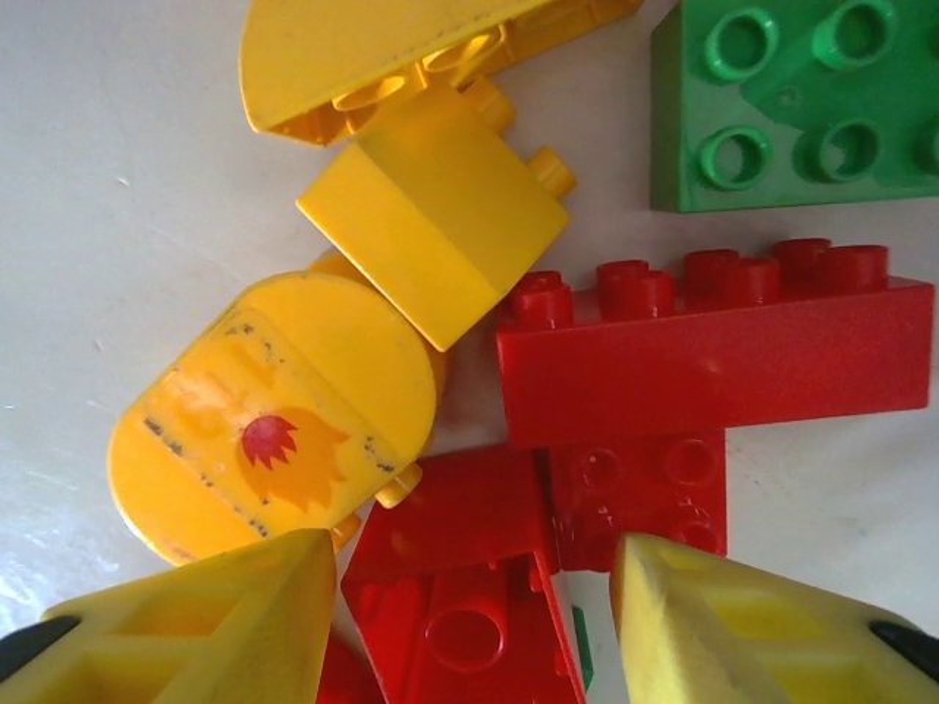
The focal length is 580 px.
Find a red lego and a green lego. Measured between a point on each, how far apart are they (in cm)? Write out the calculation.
Red lego: pixel (448, 590), depth ≈ 9.2 cm
Green lego: pixel (790, 103), depth ≈ 8.5 cm
Gap in the image plane ≈ 9.1 cm
Depth gap = 9.2 − 8.5 = 0.7 cm
Distance = √(gap in the image plane² + depth gap²) = √(9.1² + 0.7²) = 9.1 cm
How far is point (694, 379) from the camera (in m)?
0.09
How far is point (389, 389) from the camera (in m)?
0.09
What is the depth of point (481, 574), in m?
0.09
